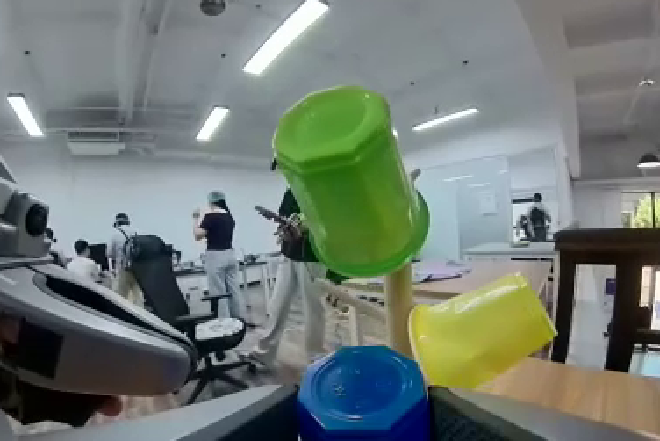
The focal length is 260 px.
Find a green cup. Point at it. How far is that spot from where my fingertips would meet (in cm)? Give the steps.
Where the fingertips would meet: at (346, 377), depth ≈ 10.7 cm
Green cup: at (337, 155), depth ≈ 9.1 cm
Ahead = object depth − fingertip depth = 9.1 − 10.7 = -1.6 cm
Right of the fingertips ≈ -0.2 cm
Down from the fingertips ≈ -8.8 cm
Total distance = √(ahead² + right² + down²) = √((-1.6)² + (-0.2)² + (-8.8)²) = 8.9 cm
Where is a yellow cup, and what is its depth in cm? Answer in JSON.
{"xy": [471, 336], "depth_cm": 14.8}
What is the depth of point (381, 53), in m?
3.306
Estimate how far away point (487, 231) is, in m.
4.810
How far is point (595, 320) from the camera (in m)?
2.015
